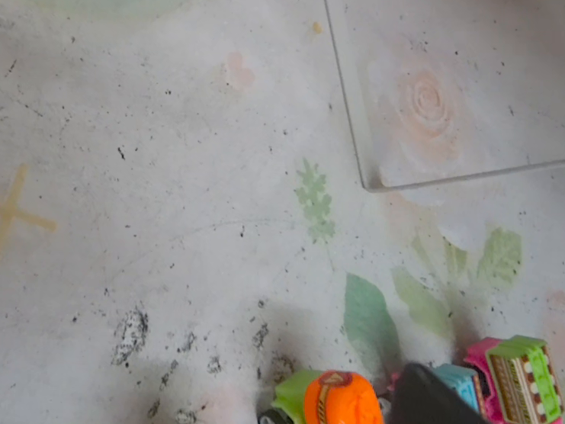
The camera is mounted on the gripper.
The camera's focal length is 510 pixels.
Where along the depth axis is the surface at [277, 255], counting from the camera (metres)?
0.232 metres.
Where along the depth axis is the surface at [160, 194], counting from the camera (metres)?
0.196 metres.
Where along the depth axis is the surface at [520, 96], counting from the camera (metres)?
0.393 metres.
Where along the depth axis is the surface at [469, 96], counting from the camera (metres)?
0.350 metres.
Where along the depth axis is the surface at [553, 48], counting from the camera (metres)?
0.438 metres.
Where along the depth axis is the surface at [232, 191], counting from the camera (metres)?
0.219 metres.
